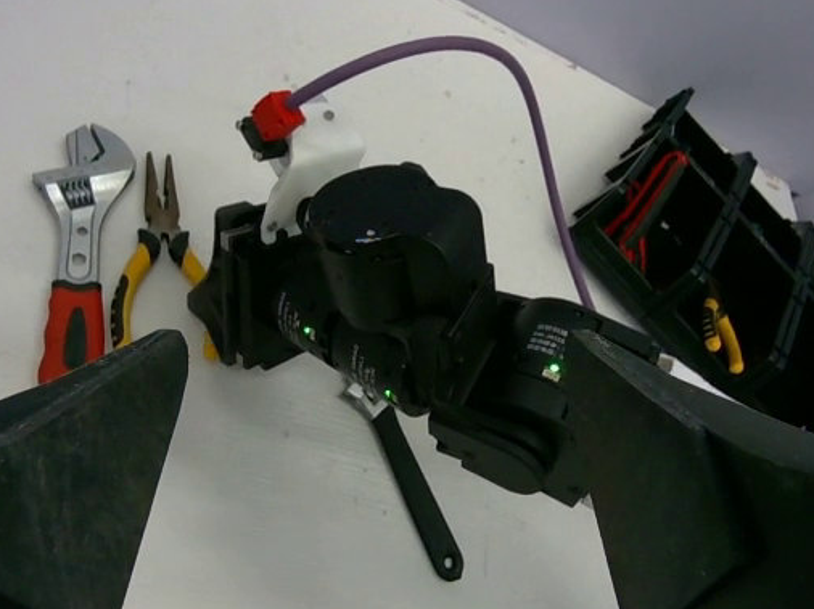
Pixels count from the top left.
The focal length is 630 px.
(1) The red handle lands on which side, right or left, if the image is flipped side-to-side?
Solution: Right
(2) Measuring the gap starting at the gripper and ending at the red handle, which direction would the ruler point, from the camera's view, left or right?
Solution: Left
